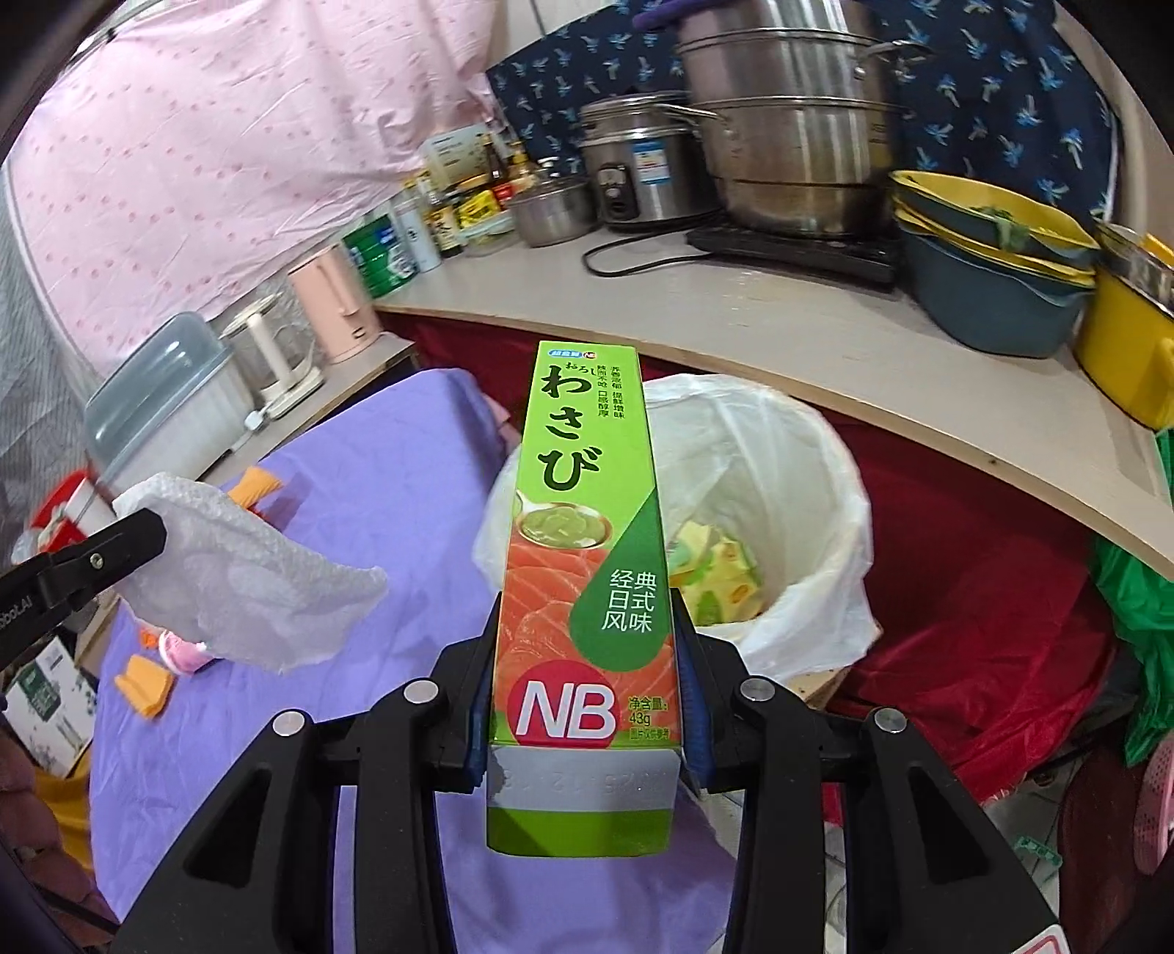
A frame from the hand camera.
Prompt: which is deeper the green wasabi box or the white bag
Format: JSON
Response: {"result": "white bag"}

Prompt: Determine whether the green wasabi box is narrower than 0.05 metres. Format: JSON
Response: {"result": true}

